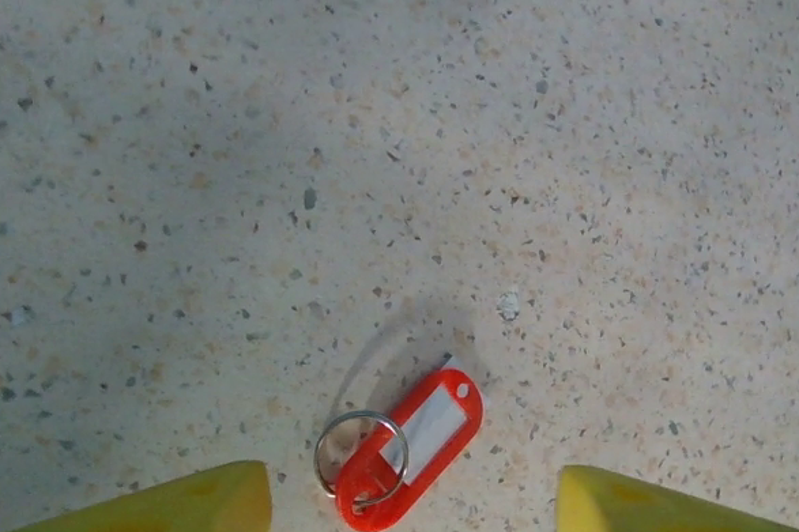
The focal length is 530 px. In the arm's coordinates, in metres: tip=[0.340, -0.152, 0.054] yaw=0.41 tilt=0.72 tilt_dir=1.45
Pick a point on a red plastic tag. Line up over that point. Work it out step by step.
Red plastic tag: pixel (445, 404)
Going straight down, the gripper lands at: (346, 459)
Error right in the picture ≈ 0.028 m
Error up in the picture ≈ 0.012 m
Picture right, in the arm's axes = (cos(yaw), sin(yaw)) = (cos(0.41), sin(0.41)) = (0.917, 0.399)
Picture up, in the arm's axes = (-sin(yaw), cos(yaw)) = (-0.399, 0.917)
Move = error right × picture right + error up × picture up = 0.028 × (0.917, 0.399) + 0.012 × (-0.399, 0.917) = (0.021, 0.022) m
New position = tip + move = (0.340, -0.152) + (0.021, 0.022) = (0.361, -0.130) m
Distance to move = √(0.021² + 0.022²) = 0.030 m
Already lined up (within 0.02 m)? 0.030 ≥ 0.02, so no
